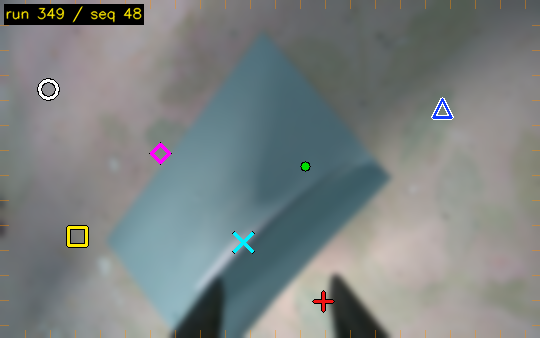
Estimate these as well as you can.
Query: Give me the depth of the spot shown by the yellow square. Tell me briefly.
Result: 19.5 cm, roughly.
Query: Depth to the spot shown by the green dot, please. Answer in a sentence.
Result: I'd say 12.6 cm.
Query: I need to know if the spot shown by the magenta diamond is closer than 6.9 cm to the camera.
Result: nope
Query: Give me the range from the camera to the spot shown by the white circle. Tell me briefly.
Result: Roughly 17.6 cm from the viewpoint.
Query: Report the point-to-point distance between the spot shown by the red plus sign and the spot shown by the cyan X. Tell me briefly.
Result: Looks like 7.0 cm.
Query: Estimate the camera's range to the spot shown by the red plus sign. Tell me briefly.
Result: 13.8 cm or so.
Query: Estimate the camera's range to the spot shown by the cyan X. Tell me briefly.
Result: Maybe 14.6 cm.
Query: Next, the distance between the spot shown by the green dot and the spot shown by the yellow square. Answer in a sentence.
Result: They're about 24.2 cm apart.
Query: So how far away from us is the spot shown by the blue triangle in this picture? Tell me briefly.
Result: Roughly 10.5 cm from the viewpoint.
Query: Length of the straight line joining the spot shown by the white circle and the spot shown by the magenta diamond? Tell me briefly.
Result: Somewhere around 13.1 cm.
